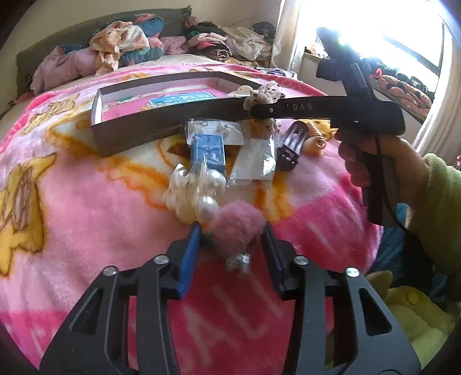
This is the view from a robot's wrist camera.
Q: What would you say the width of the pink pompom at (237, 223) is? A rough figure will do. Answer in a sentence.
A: It's about 4 cm across.
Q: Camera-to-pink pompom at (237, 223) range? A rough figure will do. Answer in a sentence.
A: The pink pompom at (237, 223) sits about 11 cm away.
